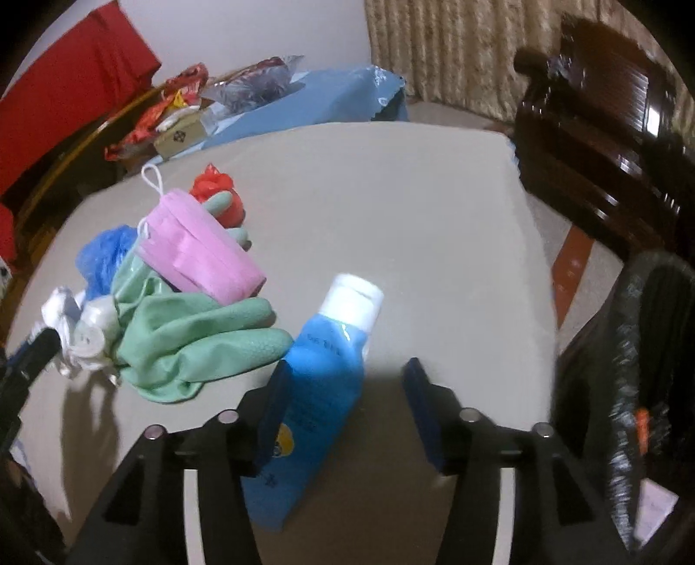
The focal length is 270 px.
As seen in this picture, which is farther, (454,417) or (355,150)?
(355,150)

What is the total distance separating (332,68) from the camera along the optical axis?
24.44 inches

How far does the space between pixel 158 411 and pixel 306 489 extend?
11.0cm

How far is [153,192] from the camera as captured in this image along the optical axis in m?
0.32

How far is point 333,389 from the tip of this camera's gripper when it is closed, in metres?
0.02

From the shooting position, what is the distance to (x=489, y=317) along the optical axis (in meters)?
0.14

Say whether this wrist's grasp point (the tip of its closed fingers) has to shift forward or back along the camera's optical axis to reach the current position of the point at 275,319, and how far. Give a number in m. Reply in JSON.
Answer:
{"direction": "forward", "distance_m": 0.025}

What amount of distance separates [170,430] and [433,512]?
153 mm

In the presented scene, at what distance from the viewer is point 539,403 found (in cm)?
10.4

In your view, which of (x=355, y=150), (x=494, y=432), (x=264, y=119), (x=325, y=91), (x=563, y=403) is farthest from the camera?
(x=325, y=91)

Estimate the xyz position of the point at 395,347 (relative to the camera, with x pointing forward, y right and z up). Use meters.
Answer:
(0.135, 0.024, -0.026)

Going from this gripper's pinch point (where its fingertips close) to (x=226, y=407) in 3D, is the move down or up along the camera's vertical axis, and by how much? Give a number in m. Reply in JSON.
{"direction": "down", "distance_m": 0.025}

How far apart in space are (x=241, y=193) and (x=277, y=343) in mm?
182

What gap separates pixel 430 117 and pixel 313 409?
1.88 meters

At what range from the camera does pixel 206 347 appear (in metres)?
0.12

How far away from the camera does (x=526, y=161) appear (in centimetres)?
79.4

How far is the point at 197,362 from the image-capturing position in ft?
0.40

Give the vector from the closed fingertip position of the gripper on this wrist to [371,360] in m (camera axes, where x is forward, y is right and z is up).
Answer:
(0.004, 0.010, 0.004)

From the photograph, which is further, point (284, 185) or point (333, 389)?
point (284, 185)

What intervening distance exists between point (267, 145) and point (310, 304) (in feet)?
0.86

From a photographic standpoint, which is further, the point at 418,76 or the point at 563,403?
the point at 418,76

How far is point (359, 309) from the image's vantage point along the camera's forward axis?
13.4cm

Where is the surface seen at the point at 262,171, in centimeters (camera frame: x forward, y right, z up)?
(26.0, -9.5, 13.8)

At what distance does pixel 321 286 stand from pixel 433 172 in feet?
0.49

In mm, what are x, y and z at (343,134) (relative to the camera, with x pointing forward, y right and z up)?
(279, -6, 193)

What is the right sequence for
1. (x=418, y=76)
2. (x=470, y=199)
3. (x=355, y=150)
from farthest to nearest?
(x=418, y=76) > (x=355, y=150) > (x=470, y=199)

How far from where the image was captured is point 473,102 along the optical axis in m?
1.39
